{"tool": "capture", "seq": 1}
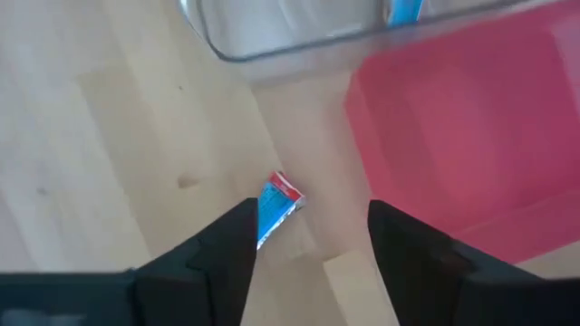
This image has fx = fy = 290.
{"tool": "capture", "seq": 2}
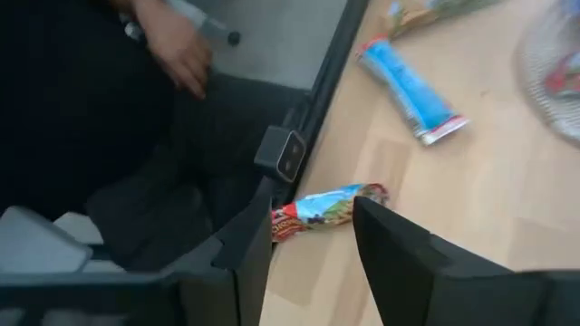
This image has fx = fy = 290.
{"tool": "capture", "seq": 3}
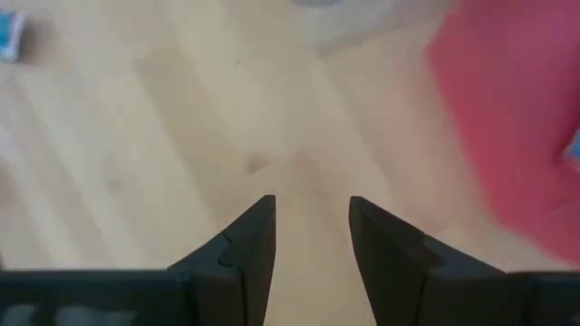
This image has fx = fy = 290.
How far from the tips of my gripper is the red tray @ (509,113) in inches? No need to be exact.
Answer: About 8 in
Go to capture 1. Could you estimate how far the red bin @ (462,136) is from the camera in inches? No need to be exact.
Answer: About 11 in
